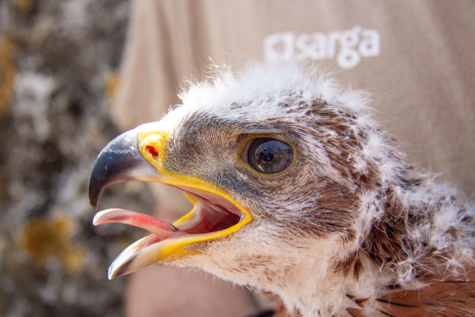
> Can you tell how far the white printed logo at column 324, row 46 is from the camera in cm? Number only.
33.8
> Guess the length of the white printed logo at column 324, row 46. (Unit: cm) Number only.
8.3
